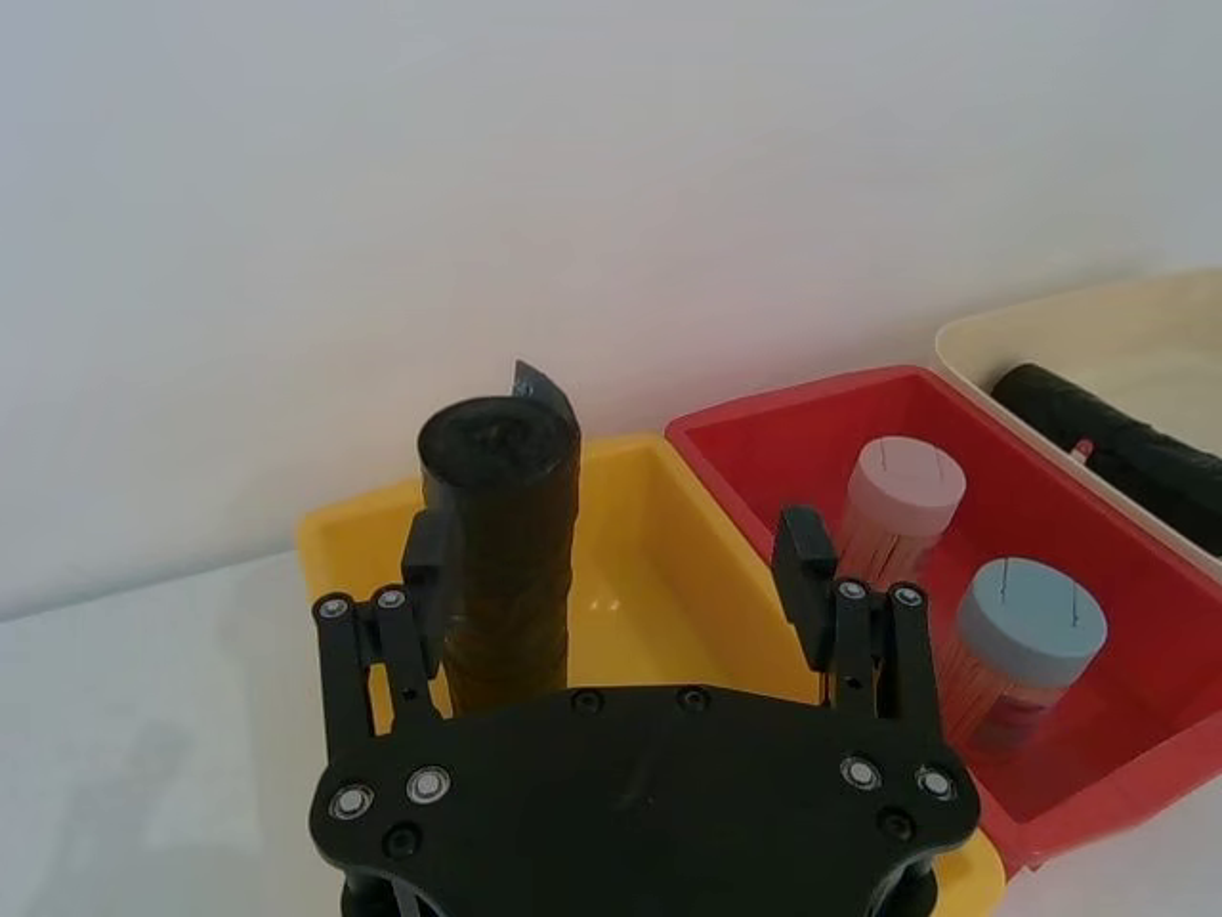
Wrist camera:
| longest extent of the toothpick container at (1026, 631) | 0.083 m. |
